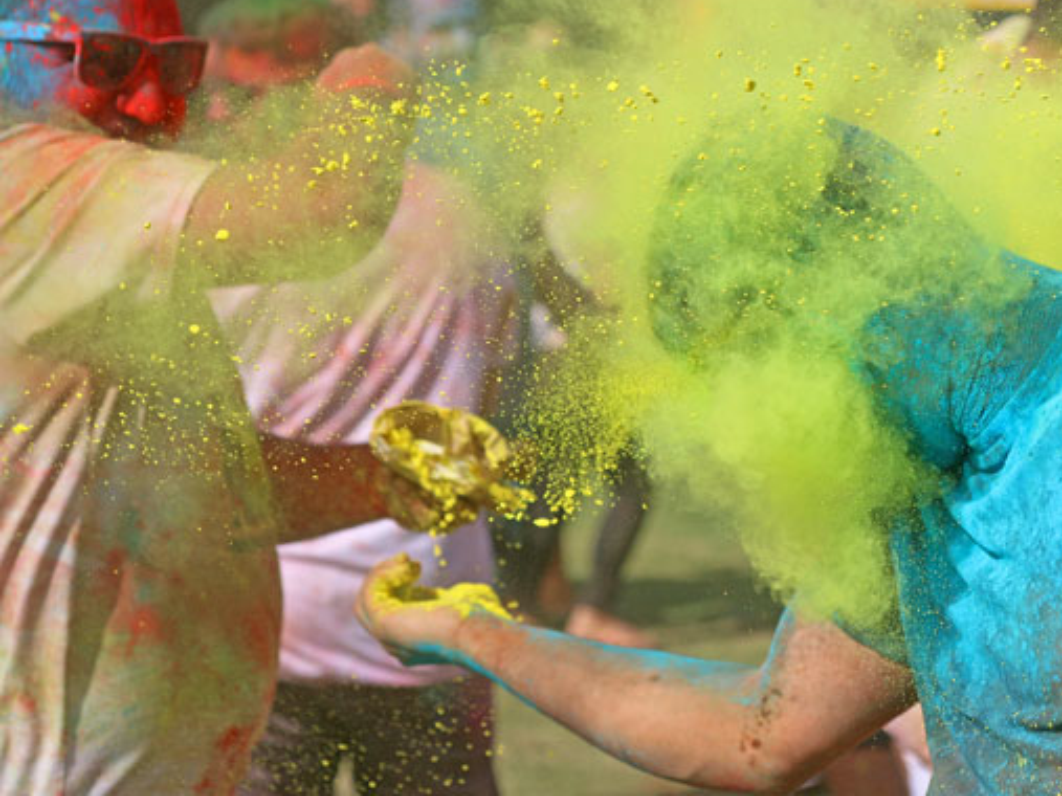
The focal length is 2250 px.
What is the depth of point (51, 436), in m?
2.440
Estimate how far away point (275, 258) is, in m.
2.292
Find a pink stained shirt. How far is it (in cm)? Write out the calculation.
Position in the image: (357, 376)
Opposite edges: (327, 681), (415, 166)
Size in the image = √((415 - 327)² + (681 - 166)²) = 522 px
Real size ≈ 56.0 cm
Distance = focal length · real size / size in the image = 2250 · 56.0 / 522 = 241.4 cm
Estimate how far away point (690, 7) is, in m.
2.122
